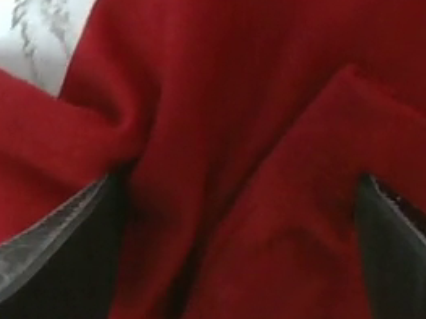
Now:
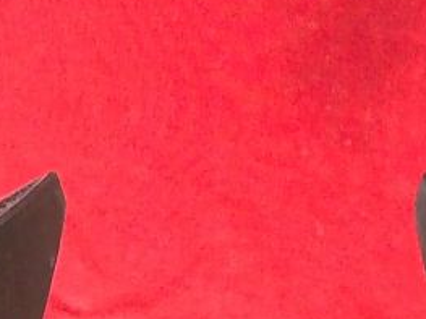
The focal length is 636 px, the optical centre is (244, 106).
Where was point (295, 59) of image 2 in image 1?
out of view
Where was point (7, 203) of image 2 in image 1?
on the gripper
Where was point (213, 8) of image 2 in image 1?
out of view
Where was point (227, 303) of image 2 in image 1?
out of view
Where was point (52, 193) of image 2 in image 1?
on the gripper
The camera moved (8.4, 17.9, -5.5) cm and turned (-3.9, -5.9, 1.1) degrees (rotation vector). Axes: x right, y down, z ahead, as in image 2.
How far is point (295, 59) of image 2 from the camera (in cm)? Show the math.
Match in image 1: out of view, so can't triangulate
Estimated depth ≈ 22.7 cm
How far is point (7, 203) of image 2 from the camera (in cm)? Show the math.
Match in image 1: it moves with the camera, so can't triangulate
Estimated depth ≈ 12.7 cm
